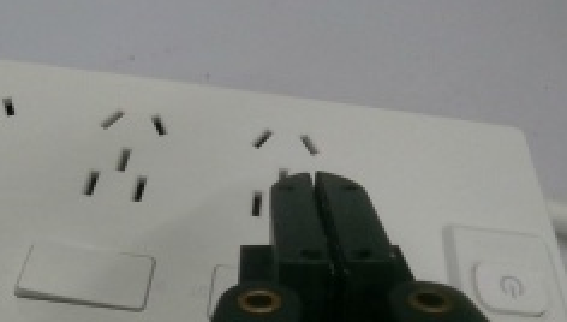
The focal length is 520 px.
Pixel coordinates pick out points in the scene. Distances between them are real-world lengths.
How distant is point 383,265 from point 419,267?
0.06 m

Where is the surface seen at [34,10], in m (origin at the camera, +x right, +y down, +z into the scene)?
(-0.103, -0.062, 0.214)

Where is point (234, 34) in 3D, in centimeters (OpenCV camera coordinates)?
(-2.1, -5.3, 22.0)

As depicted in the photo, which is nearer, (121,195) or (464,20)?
(121,195)

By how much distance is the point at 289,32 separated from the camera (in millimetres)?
227

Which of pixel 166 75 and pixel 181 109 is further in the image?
pixel 166 75

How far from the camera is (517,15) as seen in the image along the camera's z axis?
256mm

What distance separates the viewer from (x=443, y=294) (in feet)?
0.24

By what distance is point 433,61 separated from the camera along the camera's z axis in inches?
8.91

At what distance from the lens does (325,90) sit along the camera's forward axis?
8.11 inches

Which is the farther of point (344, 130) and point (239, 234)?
point (344, 130)

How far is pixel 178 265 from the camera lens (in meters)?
0.12

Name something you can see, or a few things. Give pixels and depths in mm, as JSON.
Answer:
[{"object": "power button", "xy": [508, 287], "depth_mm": 131}, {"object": "strip", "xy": [49, 198], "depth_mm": 130}]

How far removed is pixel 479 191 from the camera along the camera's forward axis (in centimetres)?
15.1

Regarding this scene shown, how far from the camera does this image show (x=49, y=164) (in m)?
0.14

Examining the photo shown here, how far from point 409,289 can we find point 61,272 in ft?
0.27

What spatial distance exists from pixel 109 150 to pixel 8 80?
1.65 inches
